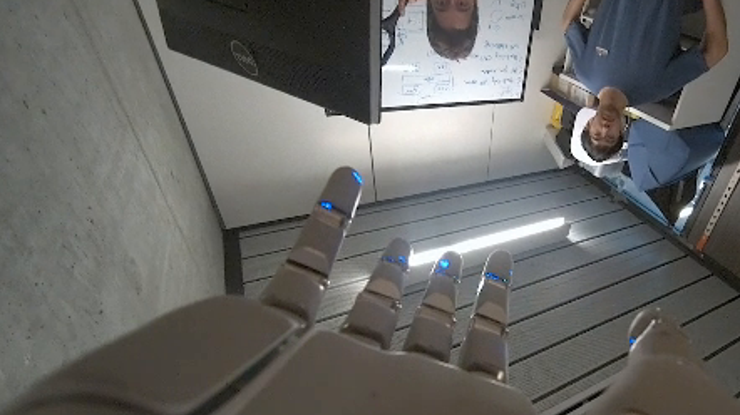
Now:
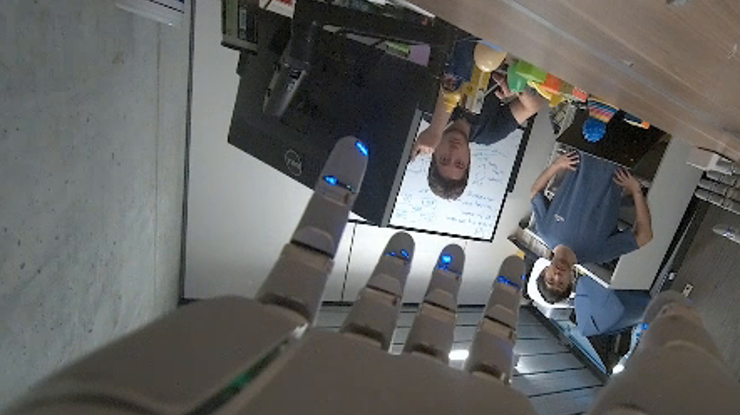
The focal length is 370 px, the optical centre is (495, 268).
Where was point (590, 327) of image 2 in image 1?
[648, 179]
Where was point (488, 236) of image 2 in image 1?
[517, 95]
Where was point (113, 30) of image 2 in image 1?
out of view
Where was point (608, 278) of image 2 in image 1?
[669, 118]
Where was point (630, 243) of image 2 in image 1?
[697, 65]
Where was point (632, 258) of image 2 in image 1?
[699, 85]
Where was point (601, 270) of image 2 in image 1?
[660, 108]
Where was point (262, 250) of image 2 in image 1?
[283, 158]
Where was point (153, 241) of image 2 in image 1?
[155, 186]
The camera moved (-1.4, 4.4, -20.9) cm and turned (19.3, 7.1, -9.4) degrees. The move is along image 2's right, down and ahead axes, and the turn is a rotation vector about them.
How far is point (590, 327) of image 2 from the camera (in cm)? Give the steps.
Match in image 1: (648, 179)
Lens distortion: small
With the camera's turn undone = (648, 179) rotated by (-19.3, -7.1, 9.4) degrees = (597, 327)
Parallax in x = 597 - 590 = 7 px, too small to triangulate
Depth: about 269.9 cm
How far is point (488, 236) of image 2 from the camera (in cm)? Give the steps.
Match in image 1: (517, 95)
Lens distortion: small, but non-square pixels can throw off triangulation
Depth: about 285.4 cm
